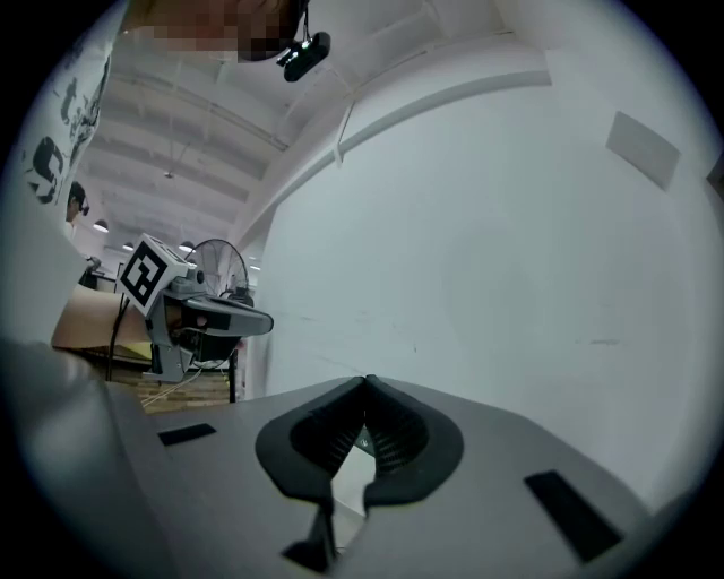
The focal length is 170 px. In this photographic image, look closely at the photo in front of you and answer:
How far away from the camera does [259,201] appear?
2.189 metres

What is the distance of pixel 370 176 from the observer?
765 mm

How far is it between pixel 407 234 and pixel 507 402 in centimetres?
56.9

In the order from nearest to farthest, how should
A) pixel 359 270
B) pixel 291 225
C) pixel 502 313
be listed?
pixel 502 313
pixel 359 270
pixel 291 225

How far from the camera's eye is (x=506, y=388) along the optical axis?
0.987 feet

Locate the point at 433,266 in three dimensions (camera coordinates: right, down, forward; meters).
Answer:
(0.210, -0.065, 0.485)

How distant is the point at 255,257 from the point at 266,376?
3.133m

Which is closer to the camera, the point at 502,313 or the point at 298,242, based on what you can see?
the point at 502,313

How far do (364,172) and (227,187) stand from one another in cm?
419.2

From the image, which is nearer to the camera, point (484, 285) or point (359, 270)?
point (484, 285)

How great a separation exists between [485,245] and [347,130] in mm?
1267

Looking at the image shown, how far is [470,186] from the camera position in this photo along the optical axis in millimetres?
450

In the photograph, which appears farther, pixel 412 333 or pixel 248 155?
pixel 248 155

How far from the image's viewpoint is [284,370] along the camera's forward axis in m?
0.928

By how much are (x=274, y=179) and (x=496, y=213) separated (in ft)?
8.598

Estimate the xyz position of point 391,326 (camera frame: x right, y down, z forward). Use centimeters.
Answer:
(9.1, 12.2, 53.6)

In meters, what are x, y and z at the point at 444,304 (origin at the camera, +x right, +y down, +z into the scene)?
(0.222, 0.046, 0.445)

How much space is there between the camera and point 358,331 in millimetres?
621

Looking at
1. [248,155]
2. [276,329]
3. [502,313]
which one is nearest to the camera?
[502,313]

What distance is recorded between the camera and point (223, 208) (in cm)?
341.8

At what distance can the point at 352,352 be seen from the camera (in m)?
0.618

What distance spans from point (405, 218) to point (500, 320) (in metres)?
0.446

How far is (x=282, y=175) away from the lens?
5.711 ft
